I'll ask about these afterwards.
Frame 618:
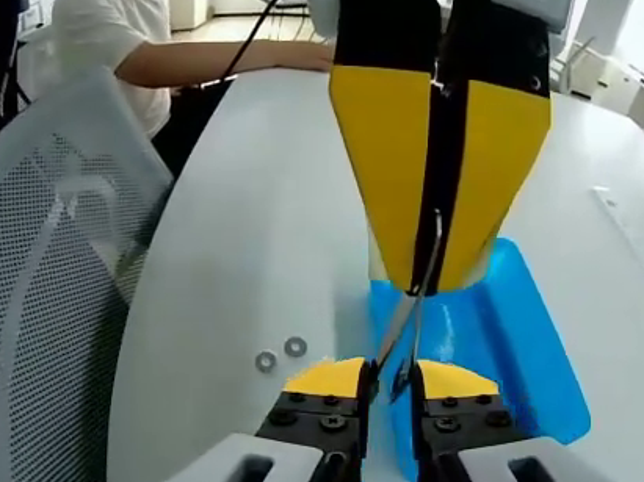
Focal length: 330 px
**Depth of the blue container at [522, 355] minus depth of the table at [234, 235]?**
Roughly -9.3 centimeters

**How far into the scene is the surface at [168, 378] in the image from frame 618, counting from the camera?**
Roughly 20.6 centimeters

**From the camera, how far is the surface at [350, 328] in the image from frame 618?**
Roughly 24.1 centimeters

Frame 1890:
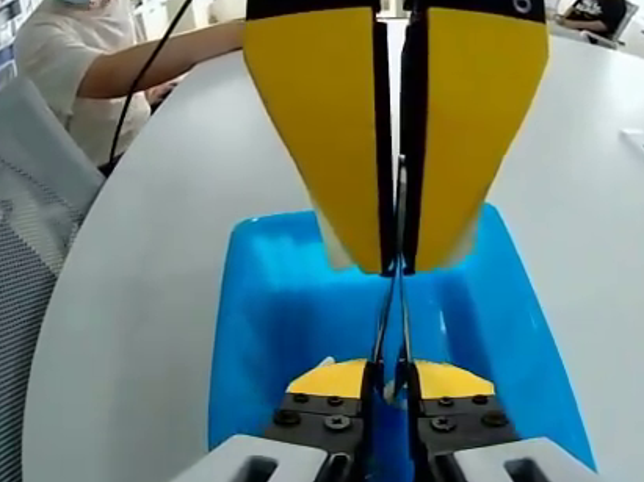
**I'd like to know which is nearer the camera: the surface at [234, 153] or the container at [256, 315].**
The container at [256, 315]

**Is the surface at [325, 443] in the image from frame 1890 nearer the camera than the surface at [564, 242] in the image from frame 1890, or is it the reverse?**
The surface at [325, 443] in the image from frame 1890

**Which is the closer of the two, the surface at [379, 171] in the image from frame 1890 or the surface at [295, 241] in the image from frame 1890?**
The surface at [379, 171] in the image from frame 1890

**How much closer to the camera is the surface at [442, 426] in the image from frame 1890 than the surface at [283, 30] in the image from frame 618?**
276.5 centimeters

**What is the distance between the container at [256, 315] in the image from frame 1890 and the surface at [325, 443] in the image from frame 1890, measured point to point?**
Roughly 8.9 centimeters

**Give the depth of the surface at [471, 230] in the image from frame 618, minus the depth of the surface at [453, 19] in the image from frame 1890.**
2.6 centimeters

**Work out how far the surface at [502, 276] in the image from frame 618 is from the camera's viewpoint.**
Roughly 23.8 centimeters

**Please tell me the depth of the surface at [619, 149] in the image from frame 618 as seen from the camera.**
Roughly 49.6 centimeters

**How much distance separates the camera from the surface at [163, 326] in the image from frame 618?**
Roughly 23.2 centimeters

